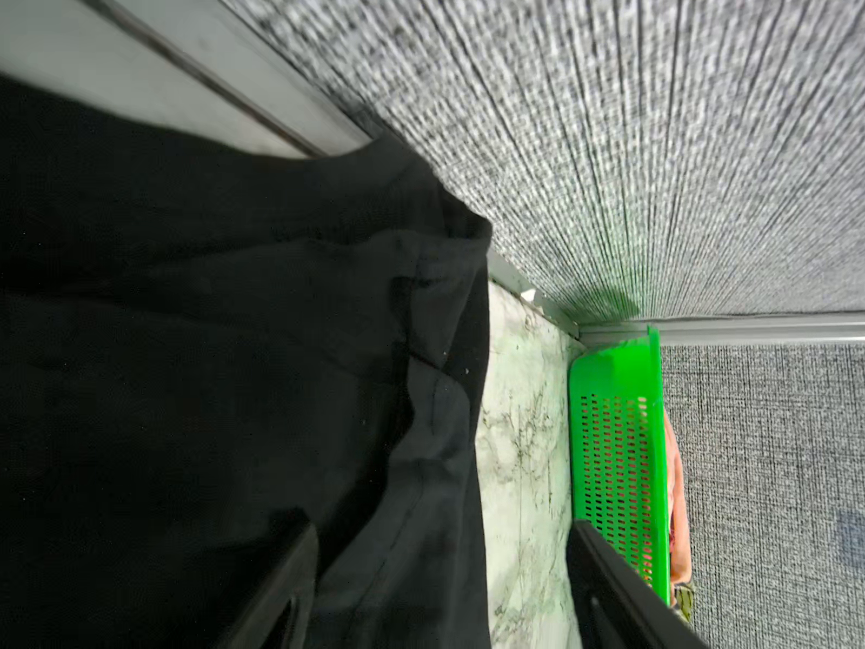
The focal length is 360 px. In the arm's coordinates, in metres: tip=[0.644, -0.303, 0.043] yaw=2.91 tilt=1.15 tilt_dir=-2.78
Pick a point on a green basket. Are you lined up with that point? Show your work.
Green basket: pixel (617, 431)
Spot straight below the gripper: (339, 510)
Offset right in the picture ≈ 0.360 m
Offset up in the picture ≈ -0.032 m (measured in the arm's xy plane; from this camera angle, the point appears above the landing spot)
Picture right, in the arm's axes = (cos(yaw), sin(yaw)) = (cos(2.91), sin(2.91)) = (-0.973, 0.230)
Picture up, in the arm's axes = (-sin(yaw), cos(yaw)) = (-0.230, -0.973)
Move = offset right × picture right + offset up × picture up = 0.360 × (-0.973, 0.230) + (-0.032) × (-0.230, -0.973) = (-0.343, 0.114) m
Target = tip + move = (0.644, -0.303) + (-0.343, 0.114) = (0.301, -0.189) m
Length of the move = √((-0.343)² + 0.114²) = 0.361 m
Lined up (within 0.02 m)? 0.361 ≥ 0.02, so no
